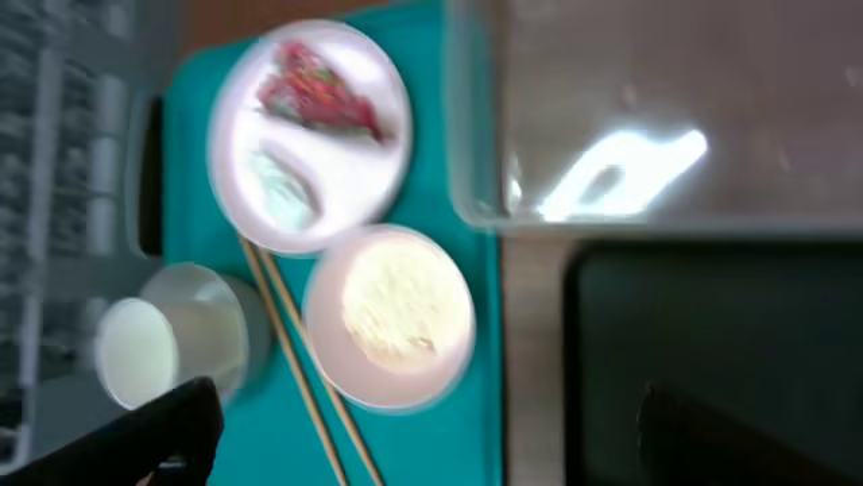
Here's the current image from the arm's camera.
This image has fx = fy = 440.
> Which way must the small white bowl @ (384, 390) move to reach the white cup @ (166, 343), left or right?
left
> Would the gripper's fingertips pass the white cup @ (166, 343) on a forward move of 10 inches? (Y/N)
Y
